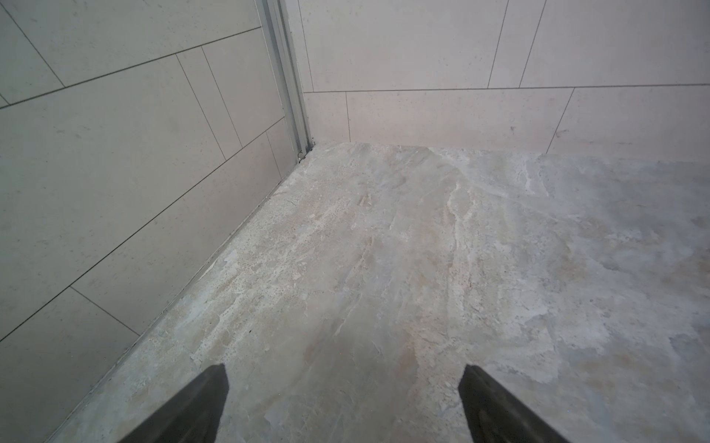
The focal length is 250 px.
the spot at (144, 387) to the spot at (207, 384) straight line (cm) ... 18.1
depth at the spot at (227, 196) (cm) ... 33.9
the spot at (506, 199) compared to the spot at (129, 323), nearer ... spot at (129, 323)
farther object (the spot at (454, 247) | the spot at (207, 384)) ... spot at (454, 247)
